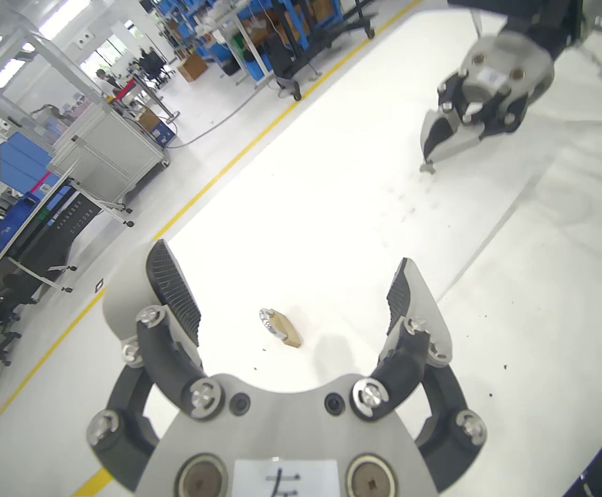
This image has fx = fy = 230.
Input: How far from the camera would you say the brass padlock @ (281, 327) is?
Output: 23.9cm.
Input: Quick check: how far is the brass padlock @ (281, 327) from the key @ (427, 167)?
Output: 27.2cm.
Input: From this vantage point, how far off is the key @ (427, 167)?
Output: 28.6cm.
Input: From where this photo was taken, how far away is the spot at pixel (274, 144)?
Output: 48.3cm.
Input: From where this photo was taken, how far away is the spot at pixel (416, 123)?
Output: 33.7cm.
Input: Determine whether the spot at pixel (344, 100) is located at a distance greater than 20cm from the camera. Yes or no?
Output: Yes.
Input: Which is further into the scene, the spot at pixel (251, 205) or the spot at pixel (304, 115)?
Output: The spot at pixel (304, 115).
